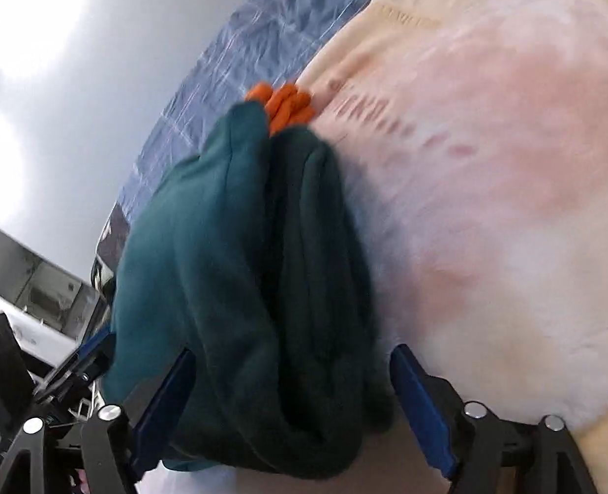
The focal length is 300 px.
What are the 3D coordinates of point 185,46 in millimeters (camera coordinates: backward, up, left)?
(-1068, 924, 523)

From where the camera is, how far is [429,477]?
0.079 metres

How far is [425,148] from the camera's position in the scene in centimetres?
14.8

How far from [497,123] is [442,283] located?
0.080 metres

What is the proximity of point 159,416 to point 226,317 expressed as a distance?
5.1cm

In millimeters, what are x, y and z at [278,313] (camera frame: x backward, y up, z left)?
(-126, -28, 11)

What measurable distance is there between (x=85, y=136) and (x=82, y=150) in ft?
0.305

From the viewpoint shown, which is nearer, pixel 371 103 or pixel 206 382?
pixel 206 382

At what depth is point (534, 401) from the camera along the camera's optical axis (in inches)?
2.46

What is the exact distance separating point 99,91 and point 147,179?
58.9 centimetres

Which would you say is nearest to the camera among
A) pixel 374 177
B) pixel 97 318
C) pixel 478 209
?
pixel 478 209

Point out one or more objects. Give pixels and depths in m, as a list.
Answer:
- cloth (250, 270): 0.134 m

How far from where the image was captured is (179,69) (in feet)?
3.676

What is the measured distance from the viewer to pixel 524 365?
71 mm

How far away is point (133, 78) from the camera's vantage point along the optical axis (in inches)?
44.05

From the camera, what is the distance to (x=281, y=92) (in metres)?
0.483

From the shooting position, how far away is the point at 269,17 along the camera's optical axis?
35.41 inches

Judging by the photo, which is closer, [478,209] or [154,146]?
[478,209]
